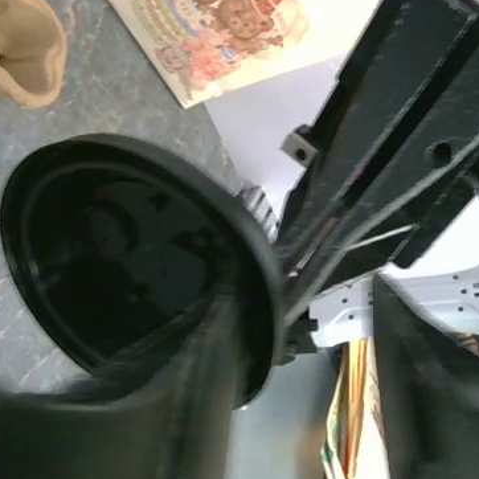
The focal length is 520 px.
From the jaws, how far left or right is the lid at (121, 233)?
Left: 2.2 inches.
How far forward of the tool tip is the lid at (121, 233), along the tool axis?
Roughly 0.6 inches.
